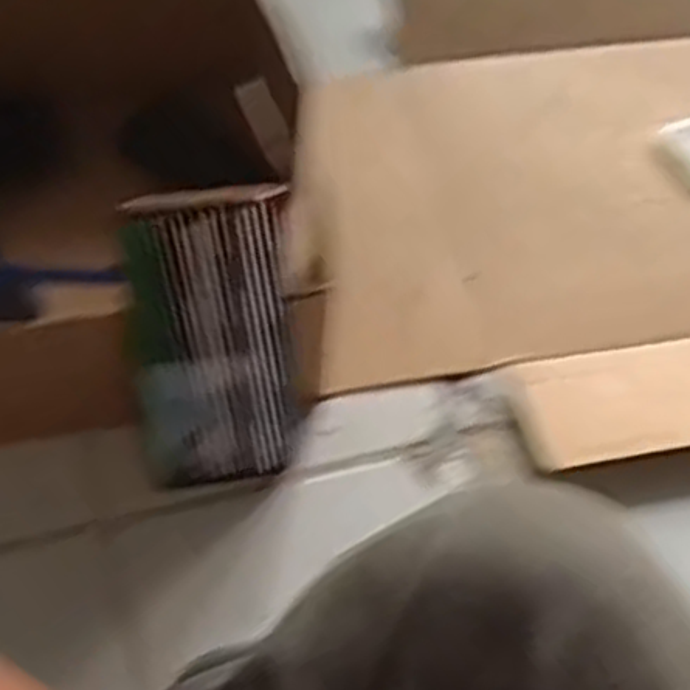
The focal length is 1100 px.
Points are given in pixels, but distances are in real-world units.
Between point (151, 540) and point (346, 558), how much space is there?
0.231 m

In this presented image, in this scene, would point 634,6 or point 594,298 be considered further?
point 634,6

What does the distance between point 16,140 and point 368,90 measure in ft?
0.747

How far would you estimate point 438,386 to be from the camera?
64.0 centimetres

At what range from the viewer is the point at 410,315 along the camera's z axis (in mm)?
656

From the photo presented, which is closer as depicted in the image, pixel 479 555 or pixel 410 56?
pixel 479 555

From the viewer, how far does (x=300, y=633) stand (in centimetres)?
35.4

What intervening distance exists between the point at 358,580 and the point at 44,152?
450 millimetres

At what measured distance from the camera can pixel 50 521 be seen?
57.5 cm

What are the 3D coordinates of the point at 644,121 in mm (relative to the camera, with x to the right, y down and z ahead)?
(202, -150, 765)

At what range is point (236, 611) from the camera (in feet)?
1.813

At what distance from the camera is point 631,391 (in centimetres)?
63.7

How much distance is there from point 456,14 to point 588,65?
0.322 ft

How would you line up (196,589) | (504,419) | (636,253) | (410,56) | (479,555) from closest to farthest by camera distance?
(479,555) → (196,589) → (504,419) → (636,253) → (410,56)

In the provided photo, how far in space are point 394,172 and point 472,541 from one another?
0.391m

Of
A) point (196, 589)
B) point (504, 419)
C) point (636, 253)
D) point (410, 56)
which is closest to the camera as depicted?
point (196, 589)

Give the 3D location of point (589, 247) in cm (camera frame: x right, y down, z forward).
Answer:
(15.4, -6.1, 70.2)

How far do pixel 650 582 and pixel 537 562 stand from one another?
0.040 metres

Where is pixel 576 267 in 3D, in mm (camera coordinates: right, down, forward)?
(143, -48, 694)

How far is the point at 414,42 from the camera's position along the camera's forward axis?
0.778 m

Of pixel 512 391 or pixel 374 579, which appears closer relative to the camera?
pixel 374 579

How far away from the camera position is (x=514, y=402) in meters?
0.625

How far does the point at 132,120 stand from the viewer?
28.19 inches
